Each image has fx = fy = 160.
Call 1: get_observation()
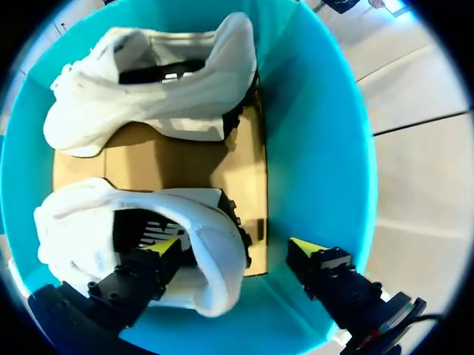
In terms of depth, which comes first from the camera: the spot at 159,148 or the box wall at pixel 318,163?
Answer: The box wall at pixel 318,163, it seems.
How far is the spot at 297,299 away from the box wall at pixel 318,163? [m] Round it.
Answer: ~0.12 meters
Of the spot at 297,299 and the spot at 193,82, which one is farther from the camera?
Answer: The spot at 297,299, I'd say.
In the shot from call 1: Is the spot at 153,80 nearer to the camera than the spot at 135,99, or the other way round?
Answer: The spot at 135,99 is nearer.
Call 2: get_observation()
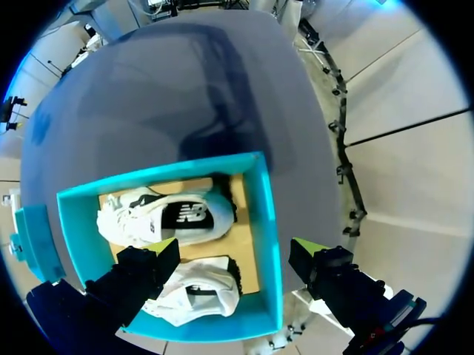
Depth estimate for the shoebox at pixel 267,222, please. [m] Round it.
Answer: It's about 0.18 meters away.
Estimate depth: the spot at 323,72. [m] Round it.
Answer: It's 1.21 meters away.
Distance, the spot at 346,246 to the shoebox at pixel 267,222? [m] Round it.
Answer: ~1.49 meters
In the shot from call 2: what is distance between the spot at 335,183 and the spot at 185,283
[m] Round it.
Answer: Around 0.39 meters, point to point.
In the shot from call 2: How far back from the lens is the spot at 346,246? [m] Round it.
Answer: Approximately 1.12 meters.
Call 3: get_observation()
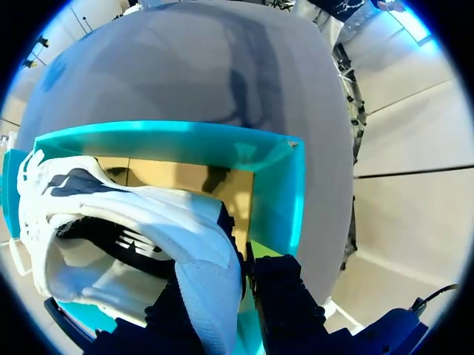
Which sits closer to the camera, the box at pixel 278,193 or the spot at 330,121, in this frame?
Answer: The nearer one is the box at pixel 278,193.
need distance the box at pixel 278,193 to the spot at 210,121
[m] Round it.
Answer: My estimate is 0.17 meters.
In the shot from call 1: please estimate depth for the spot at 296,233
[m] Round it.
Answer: The spot at 296,233 sits about 0.12 meters away.
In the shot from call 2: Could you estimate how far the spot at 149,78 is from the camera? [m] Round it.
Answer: Roughly 0.30 meters from the viewpoint.
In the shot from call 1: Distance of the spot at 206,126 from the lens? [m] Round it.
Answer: The depth is 0.15 meters.
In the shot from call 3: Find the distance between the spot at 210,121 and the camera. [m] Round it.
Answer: About 0.25 meters from the camera.
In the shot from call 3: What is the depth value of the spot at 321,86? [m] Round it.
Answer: The spot at 321,86 sits about 0.29 meters away.
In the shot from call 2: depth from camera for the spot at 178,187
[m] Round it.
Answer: The spot at 178,187 sits about 0.30 meters away.
